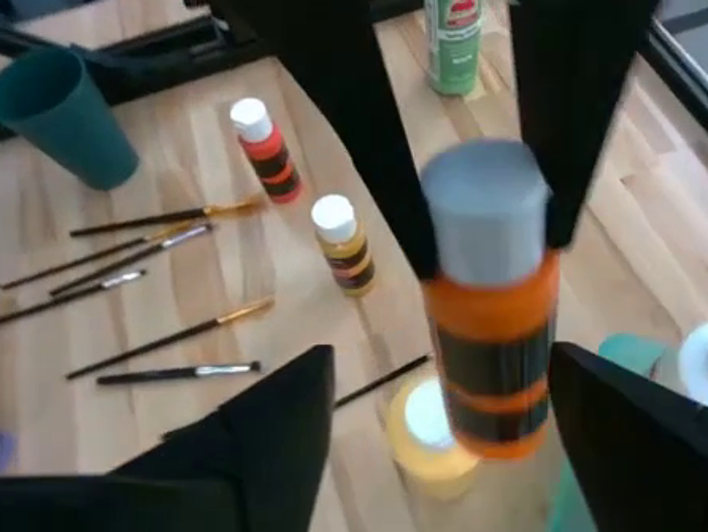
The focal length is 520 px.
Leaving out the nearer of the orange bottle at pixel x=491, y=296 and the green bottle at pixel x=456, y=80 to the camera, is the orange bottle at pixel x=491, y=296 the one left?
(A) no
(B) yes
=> (A)
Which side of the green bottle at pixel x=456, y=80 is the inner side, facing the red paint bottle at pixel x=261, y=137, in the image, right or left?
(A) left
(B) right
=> (A)
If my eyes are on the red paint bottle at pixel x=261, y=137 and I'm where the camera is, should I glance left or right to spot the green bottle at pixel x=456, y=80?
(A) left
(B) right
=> (B)
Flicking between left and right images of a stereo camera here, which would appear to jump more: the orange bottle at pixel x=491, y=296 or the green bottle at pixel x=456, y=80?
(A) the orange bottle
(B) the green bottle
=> (A)
